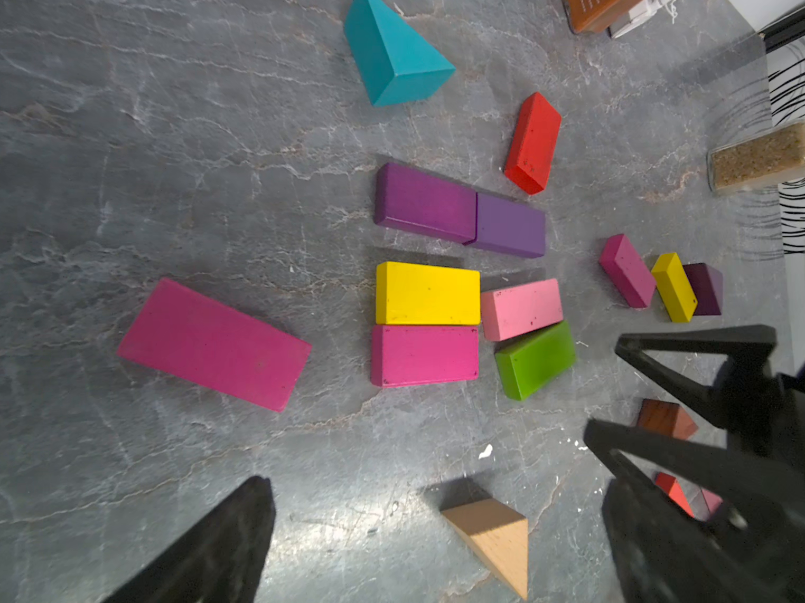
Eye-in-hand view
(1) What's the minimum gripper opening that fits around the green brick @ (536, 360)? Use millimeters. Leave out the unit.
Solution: 33
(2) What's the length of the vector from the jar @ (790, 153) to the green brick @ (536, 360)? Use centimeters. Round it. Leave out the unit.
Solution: 38
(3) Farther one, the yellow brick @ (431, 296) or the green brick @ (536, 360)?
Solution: green brick
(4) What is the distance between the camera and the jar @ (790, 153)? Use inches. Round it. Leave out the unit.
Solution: 15
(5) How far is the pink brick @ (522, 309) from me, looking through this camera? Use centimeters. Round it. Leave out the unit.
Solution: 23
